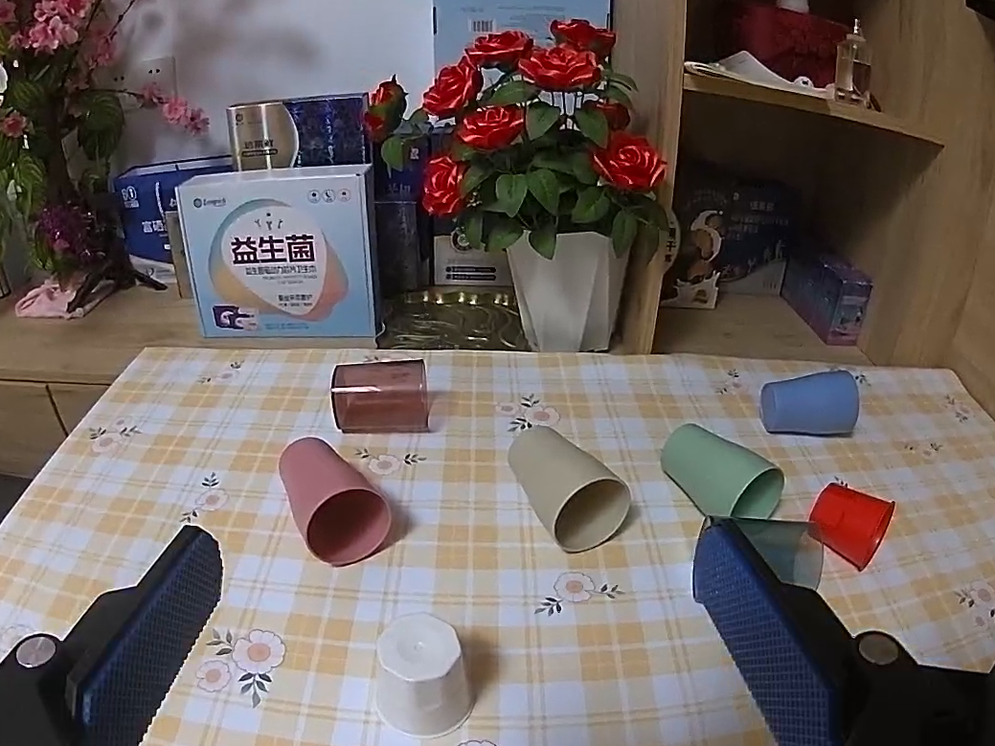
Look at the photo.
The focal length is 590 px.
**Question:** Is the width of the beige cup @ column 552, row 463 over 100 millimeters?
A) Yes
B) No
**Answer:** B) No

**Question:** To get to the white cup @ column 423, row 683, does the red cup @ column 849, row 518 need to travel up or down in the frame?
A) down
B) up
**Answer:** A) down

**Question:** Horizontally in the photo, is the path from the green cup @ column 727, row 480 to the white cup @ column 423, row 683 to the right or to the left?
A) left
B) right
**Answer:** A) left

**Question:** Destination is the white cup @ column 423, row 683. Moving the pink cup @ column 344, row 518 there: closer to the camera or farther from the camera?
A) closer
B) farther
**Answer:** A) closer

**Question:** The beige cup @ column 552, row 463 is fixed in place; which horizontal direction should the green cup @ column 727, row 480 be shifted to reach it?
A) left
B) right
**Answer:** A) left

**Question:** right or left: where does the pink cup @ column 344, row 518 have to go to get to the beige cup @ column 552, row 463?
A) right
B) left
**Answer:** A) right

